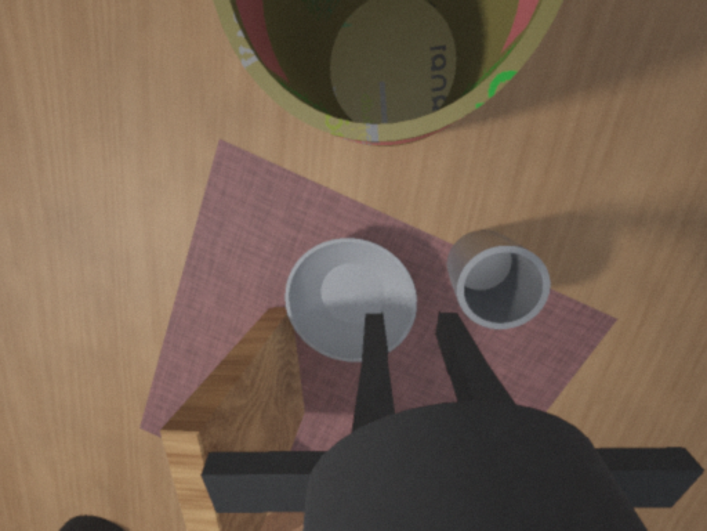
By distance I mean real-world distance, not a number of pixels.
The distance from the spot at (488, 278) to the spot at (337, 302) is 4.0 inches.
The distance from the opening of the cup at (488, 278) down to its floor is 1.9 inches.
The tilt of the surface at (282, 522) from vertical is 0 deg.
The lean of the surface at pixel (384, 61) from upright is 90 deg.
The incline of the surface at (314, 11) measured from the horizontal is 86 deg.
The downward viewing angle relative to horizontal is 72 deg.
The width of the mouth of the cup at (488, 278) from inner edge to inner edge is 1.5 inches.
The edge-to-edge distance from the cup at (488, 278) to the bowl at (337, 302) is 0.9 inches.
